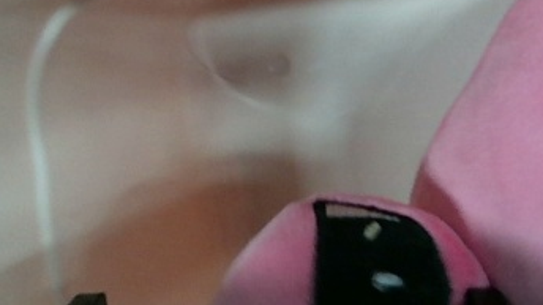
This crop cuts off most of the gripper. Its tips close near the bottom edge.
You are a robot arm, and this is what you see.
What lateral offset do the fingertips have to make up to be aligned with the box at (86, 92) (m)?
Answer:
About 0.072 meters left, I think.
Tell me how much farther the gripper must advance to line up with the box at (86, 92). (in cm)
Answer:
5.0 centimeters along the approach axis.
